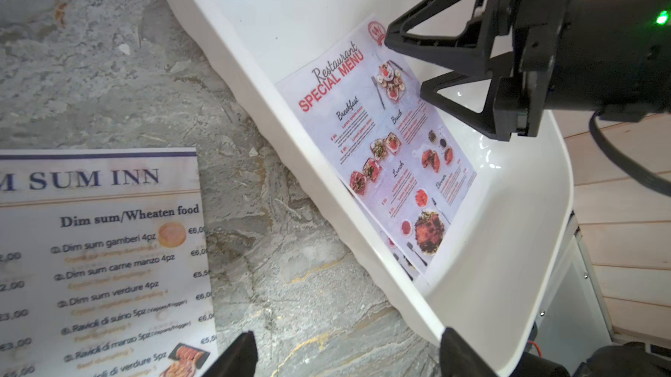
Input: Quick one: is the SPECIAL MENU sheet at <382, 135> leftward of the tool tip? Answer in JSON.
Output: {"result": false}
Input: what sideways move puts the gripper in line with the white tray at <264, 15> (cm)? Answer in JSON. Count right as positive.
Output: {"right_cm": -6.0}
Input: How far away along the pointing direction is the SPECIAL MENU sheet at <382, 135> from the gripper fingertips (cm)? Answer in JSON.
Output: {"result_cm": 16.6}
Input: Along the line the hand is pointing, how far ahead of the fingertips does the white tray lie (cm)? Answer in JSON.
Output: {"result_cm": 15.7}
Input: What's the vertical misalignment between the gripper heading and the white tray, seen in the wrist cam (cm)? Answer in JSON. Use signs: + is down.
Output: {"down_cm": -11.4}
